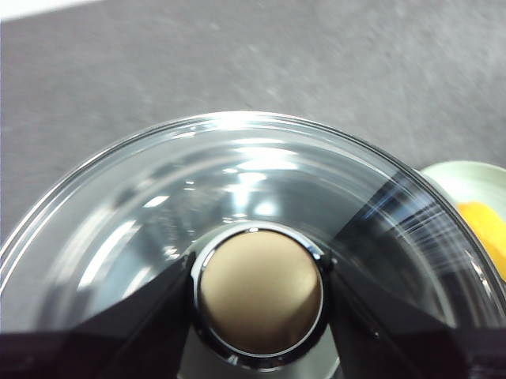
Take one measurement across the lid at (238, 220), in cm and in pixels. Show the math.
Real size ≈ 19.8 cm
Edges: (21, 223), (458, 217)
Apparent size = √((458 − 21)² + (223 − 217)²) = 437 px
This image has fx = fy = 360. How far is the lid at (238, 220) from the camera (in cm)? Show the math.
Depth = focal length × real size ÷ apparent size = 360 × 19.8 ÷ 437 = 16.3 cm
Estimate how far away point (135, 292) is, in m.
0.097
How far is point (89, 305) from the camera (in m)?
0.166
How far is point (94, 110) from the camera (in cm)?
43.8
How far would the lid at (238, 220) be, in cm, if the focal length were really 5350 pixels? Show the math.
Depth = focal length × real size ÷ apparent size = 5350 × 19.8 ÷ 437 = 242.4 cm
